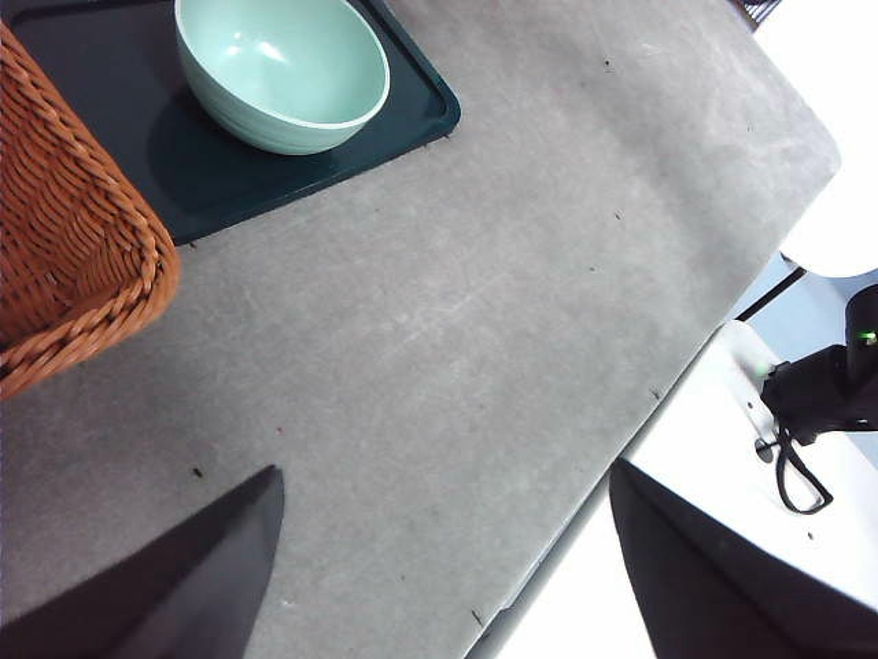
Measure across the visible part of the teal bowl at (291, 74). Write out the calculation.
Physical size ≈ 11.4 cm
Opposite edges: (187, 77), (388, 77)
Size in pixels = 388 - 187 = 201 px
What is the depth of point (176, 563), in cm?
8.5
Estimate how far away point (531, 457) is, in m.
0.387
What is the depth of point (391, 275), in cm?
39.1
